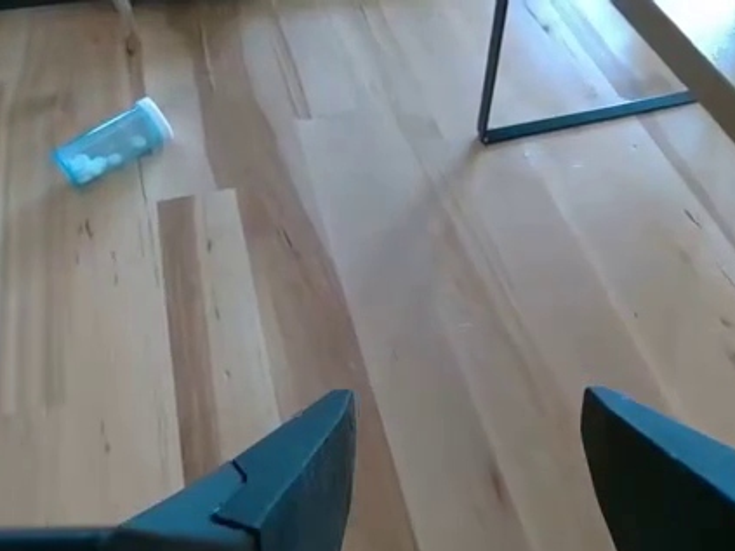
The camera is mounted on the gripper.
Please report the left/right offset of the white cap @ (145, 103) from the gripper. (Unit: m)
0.173 to the left
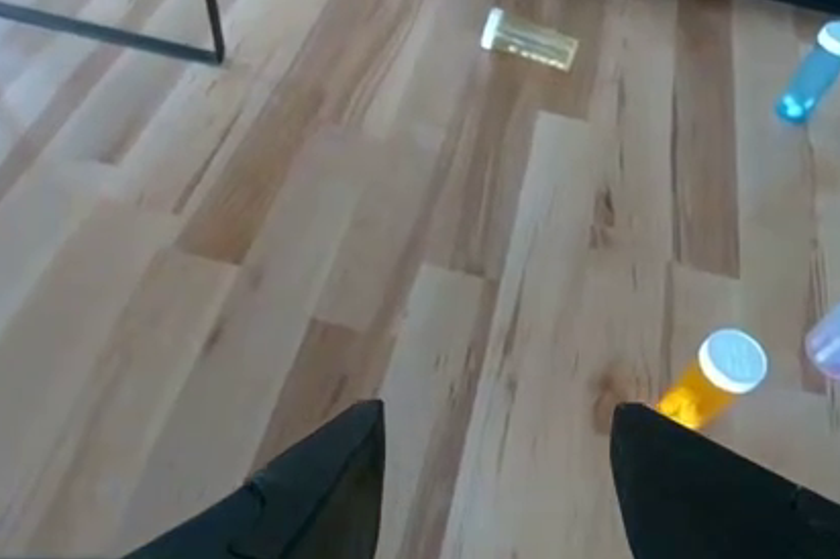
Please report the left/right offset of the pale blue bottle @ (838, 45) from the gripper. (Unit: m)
0.228 to the right
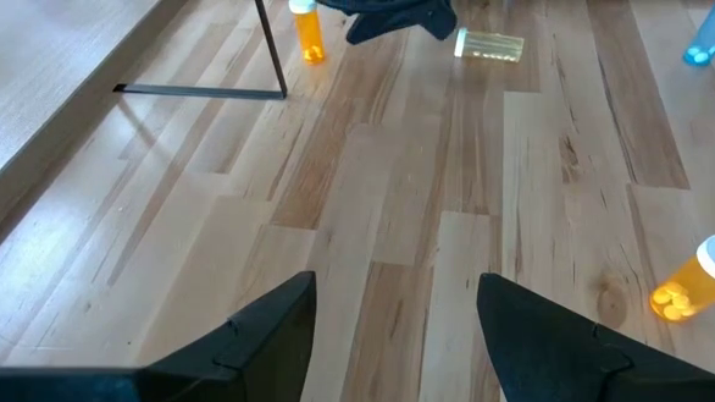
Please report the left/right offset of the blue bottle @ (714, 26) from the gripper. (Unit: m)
0.285 to the right
